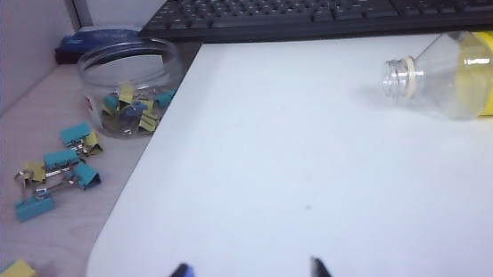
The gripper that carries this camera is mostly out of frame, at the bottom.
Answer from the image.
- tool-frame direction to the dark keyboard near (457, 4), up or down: down
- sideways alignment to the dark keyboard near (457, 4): right: 193 millimeters
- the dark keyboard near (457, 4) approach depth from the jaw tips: 399 millimeters
